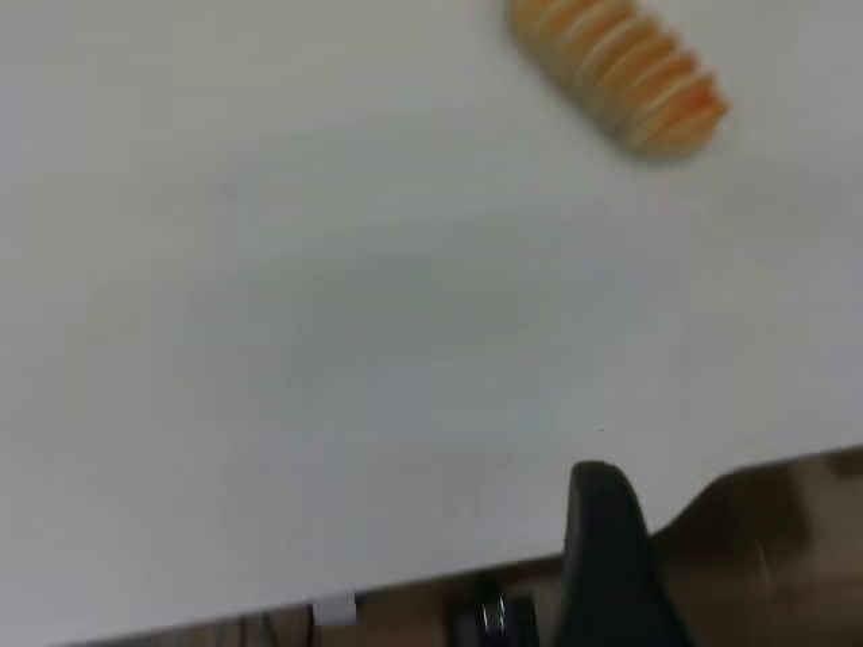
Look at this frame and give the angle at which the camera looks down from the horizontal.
70 degrees.
